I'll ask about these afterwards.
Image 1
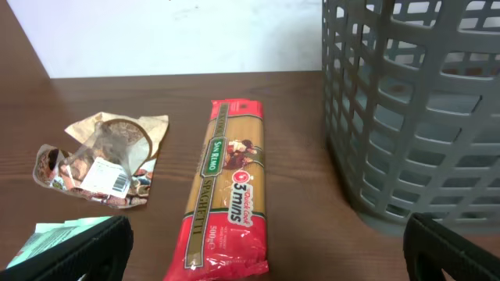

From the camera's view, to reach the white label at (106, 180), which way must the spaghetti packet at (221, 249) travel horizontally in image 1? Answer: left
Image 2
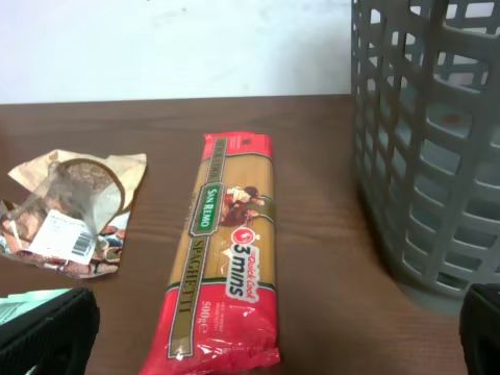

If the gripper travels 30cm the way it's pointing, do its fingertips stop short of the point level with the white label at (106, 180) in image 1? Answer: No
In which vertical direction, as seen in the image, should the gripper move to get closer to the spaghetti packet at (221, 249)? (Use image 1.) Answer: down
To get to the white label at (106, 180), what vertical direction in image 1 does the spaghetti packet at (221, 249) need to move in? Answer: up
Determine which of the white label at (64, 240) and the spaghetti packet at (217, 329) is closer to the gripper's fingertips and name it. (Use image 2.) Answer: spaghetti packet
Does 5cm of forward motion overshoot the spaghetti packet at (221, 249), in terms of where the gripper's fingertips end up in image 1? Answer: No
